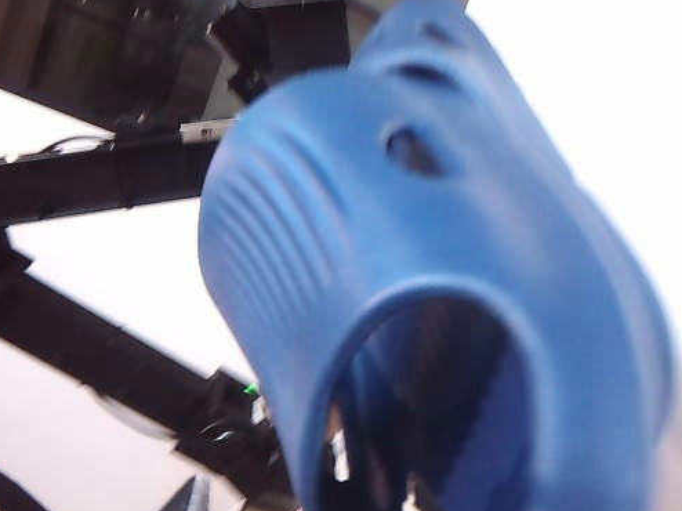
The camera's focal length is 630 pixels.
The spot at pixel column 540, row 84 sits 45 centimetres from the camera.
Between the spot at pixel column 90, row 79 and the spot at pixel column 73, row 149, the nearer to the camera turns out to be the spot at pixel column 73, row 149.
The camera depth at the spot at pixel column 159, row 419 is 55 centimetres.
From the viewpoint of this photo, the spot at pixel column 40, row 24 is 346 centimetres away.
The spot at pixel column 51, row 53 is at a depth of 350 centimetres.
The estimated distance from the spot at pixel column 540, row 84 to the spot at pixel column 159, row 419 is 41 centimetres.
